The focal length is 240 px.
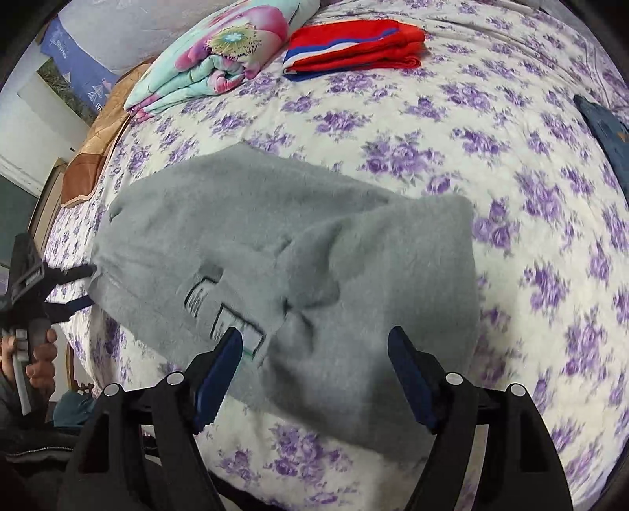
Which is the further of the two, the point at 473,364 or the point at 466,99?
the point at 466,99

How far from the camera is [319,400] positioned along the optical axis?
153mm

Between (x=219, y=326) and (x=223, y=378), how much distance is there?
0.362ft

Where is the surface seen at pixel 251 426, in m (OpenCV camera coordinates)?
(-0.054, 0.136, 0.169)

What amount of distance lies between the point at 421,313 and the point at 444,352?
0.032 metres

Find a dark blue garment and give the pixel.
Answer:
[606, 134]

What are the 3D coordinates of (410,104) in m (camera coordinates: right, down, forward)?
(0.113, -0.192, 0.223)

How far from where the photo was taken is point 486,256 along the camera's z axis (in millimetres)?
158

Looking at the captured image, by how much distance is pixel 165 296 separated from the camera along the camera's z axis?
208 mm

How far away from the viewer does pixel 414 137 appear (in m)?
0.207

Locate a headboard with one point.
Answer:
[94,157]

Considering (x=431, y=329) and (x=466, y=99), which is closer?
(x=431, y=329)

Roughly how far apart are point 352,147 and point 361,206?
75 millimetres

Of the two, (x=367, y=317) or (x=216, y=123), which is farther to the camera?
(x=216, y=123)

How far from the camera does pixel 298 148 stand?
242 millimetres

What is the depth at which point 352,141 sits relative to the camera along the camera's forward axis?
226mm

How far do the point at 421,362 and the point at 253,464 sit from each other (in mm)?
184

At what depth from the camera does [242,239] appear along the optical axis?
0.212 meters

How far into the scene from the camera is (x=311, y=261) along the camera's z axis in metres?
0.173

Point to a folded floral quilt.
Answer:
(220, 59)
